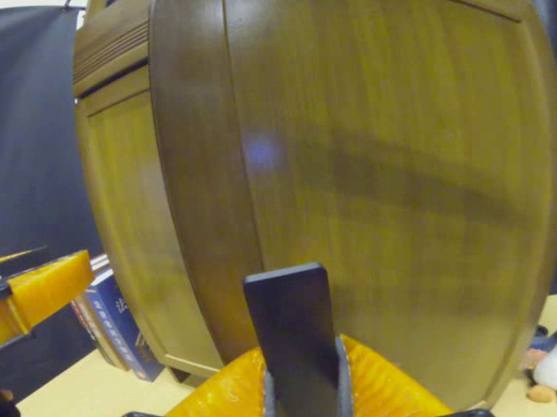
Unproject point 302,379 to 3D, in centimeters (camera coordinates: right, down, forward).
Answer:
(0.9, 8.4, 11.5)

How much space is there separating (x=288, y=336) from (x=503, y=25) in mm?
285

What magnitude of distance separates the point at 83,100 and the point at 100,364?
0.64 meters

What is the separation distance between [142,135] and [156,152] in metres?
0.03

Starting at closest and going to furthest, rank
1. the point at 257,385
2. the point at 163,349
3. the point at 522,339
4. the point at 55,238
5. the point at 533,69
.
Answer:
1. the point at 257,385
2. the point at 533,69
3. the point at 522,339
4. the point at 163,349
5. the point at 55,238

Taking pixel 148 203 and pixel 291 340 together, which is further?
pixel 148 203

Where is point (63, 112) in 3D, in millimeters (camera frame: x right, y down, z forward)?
(-757, -389, 829)

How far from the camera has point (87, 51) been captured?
0.30 meters

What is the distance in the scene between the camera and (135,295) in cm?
41.6

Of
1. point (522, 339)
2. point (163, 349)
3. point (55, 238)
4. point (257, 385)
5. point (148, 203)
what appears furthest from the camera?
point (55, 238)

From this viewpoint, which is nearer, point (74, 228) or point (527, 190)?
point (527, 190)

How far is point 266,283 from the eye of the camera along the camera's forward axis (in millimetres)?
111

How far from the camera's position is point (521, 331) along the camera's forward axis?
0.695ft

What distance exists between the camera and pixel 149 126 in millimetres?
306

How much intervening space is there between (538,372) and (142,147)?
0.68m

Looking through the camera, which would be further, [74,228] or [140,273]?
[74,228]

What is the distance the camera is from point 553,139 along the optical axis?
0.529ft

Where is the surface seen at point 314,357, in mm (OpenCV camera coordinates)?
(14, 71, 115)

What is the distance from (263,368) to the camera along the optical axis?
0.12m

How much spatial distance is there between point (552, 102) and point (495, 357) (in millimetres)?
294

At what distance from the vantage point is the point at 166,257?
358 mm

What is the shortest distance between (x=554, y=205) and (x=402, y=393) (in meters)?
0.22

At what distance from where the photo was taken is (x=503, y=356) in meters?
0.23
